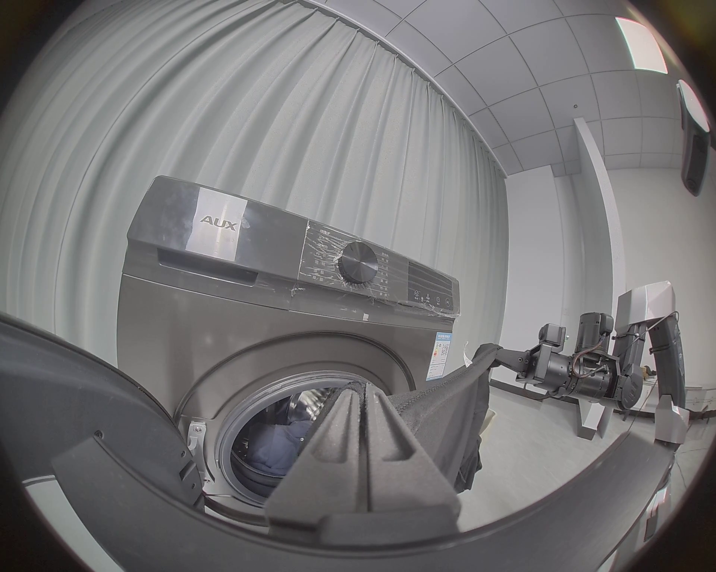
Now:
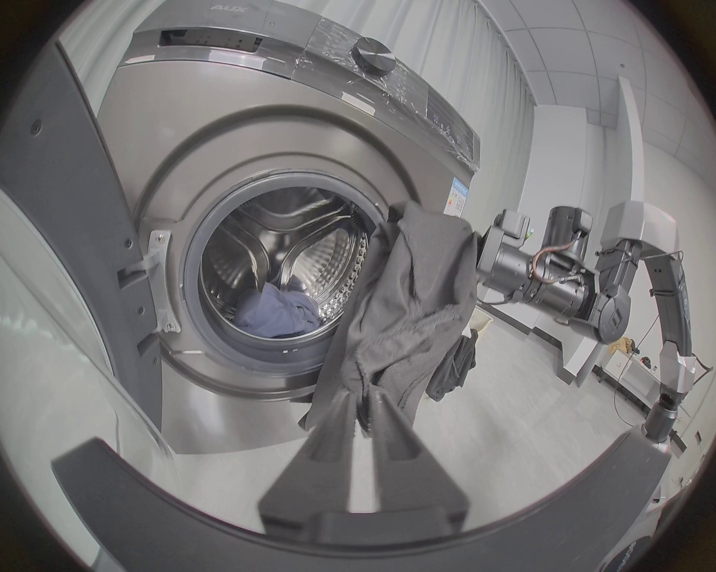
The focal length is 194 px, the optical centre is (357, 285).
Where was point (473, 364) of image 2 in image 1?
[480, 466]
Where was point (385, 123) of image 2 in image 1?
[373, 322]
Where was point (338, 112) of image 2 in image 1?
[332, 329]
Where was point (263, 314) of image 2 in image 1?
[277, 452]
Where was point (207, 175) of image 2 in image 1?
[233, 390]
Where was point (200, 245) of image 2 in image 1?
[232, 436]
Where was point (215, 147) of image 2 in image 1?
[236, 369]
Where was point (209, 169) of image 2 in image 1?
[234, 385]
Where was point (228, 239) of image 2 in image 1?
hidden
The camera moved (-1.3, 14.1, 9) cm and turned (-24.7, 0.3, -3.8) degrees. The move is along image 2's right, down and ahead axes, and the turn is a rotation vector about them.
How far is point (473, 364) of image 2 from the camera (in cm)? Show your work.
Match in image 1: (480, 466)
Lens distortion: too large to triangulate
Depth ≈ 56.9 cm
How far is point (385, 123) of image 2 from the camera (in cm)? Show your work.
Match in image 1: (373, 322)
Lens distortion: too large to triangulate
Depth ≈ 20.6 cm
